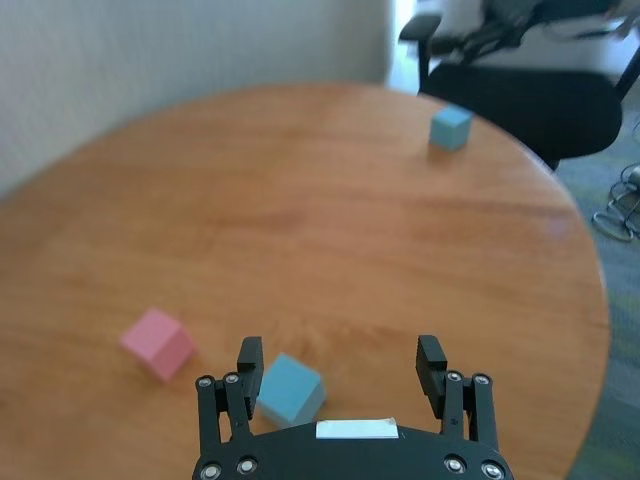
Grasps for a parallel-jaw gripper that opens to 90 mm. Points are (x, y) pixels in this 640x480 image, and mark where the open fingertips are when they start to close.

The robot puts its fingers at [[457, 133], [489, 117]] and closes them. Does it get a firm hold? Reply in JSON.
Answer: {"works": false, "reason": "finger_hits_object"}

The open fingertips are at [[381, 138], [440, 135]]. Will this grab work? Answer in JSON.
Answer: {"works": false, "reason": "finger_hits_object"}

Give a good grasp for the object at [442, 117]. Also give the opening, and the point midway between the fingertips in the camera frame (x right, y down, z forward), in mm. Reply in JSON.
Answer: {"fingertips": [[423, 128], [476, 143]], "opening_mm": 61, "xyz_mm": [145, -117, 425]}

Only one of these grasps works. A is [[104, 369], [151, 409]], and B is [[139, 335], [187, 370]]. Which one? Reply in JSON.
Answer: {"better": "B", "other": "misses"}

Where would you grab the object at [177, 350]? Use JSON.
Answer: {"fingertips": [[150, 386], [189, 326]]}

